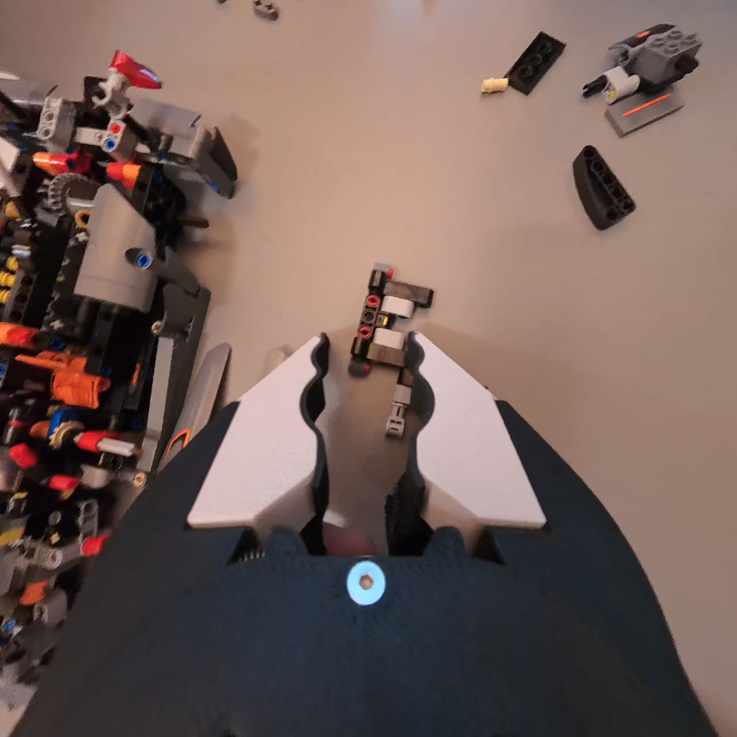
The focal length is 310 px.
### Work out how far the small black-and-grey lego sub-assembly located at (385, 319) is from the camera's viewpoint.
About 15.0 centimetres.

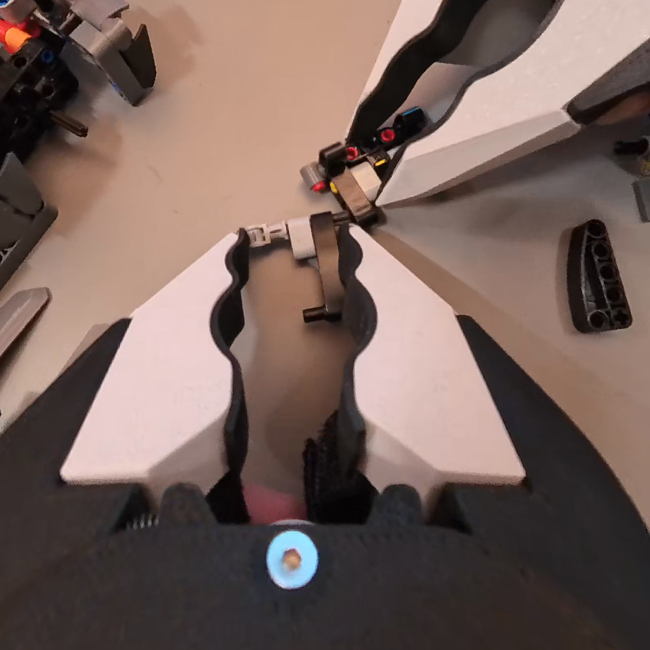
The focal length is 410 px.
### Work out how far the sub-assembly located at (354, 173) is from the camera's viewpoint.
About 14.8 centimetres.

